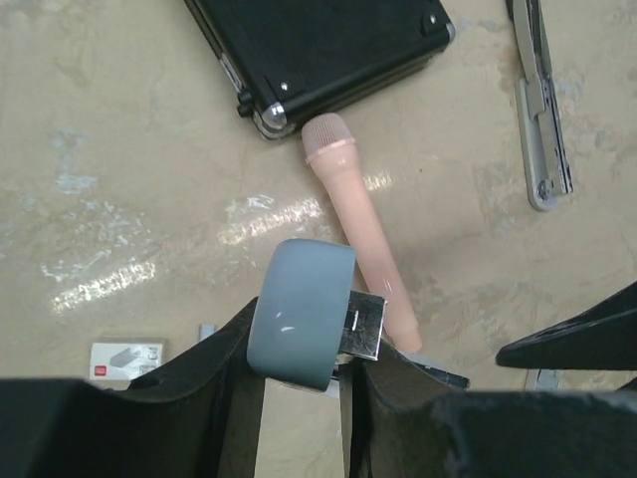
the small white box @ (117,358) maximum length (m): 0.05
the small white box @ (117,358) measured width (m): 0.03
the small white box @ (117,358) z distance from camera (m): 0.31
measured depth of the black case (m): 0.32
